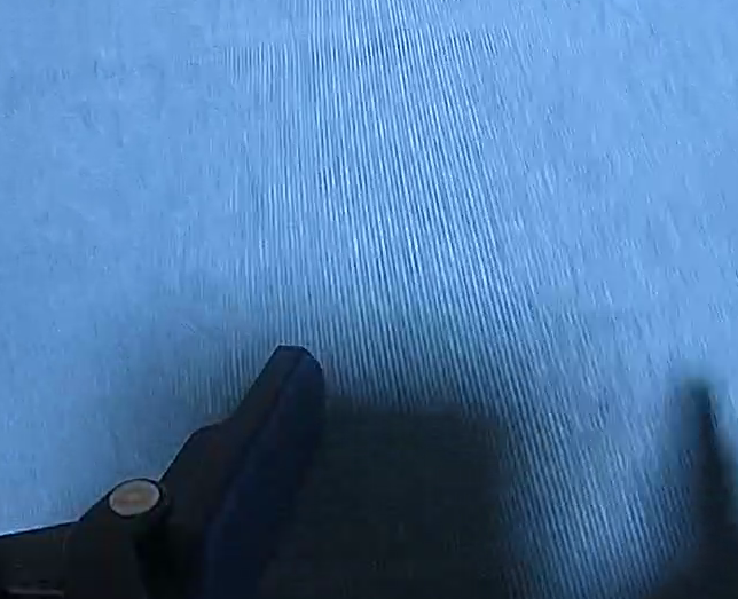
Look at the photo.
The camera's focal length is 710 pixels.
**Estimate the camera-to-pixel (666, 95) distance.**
Its depth is about 17.6 cm.

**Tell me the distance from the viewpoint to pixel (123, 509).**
The camera is 8.2 cm from pixel (123, 509).

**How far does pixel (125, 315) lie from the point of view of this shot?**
Maybe 16.1 cm.

